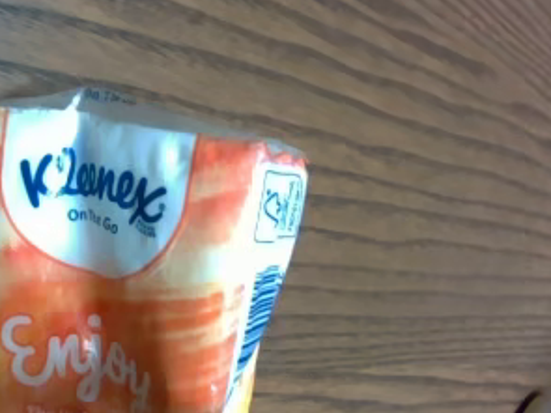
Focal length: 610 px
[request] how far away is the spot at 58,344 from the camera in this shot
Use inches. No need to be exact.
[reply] 4 in
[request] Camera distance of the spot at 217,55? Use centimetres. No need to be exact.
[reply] 15 cm
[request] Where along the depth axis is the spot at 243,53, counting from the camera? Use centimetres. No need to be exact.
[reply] 15 cm
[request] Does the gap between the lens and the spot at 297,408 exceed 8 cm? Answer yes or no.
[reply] yes
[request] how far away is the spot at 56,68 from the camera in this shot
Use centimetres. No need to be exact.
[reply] 12 cm
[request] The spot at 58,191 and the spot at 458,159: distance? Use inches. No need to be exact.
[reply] 7 in
